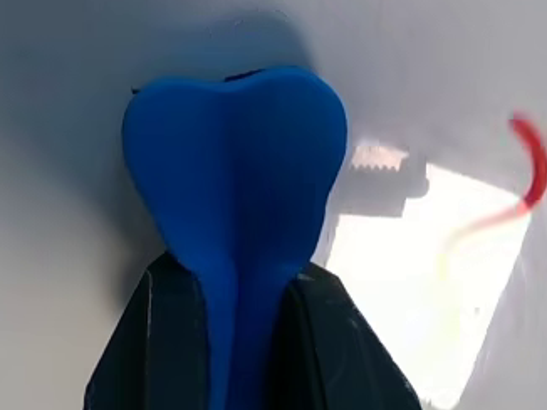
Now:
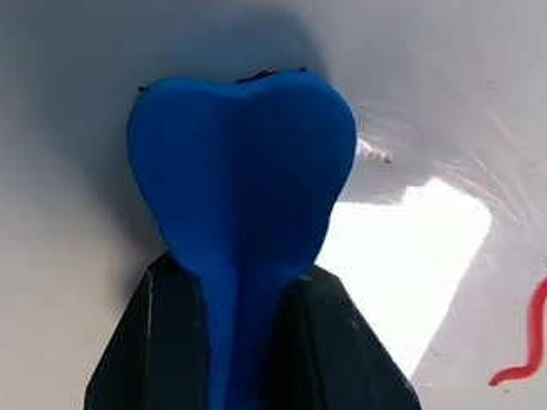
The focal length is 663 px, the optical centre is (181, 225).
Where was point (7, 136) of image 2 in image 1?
out of view
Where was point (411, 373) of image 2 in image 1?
hidden
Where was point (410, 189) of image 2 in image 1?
hidden
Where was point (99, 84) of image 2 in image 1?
out of view
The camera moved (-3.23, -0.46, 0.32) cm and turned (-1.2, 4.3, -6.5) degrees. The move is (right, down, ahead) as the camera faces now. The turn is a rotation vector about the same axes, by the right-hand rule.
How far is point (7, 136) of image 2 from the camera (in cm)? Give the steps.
Match in image 1: out of view, so can't triangulate
Estimated depth ≈ 12.1 cm
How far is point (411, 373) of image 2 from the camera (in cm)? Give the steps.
Match in image 1: hidden, so can't triangulate
Estimated depth ≈ 14.9 cm
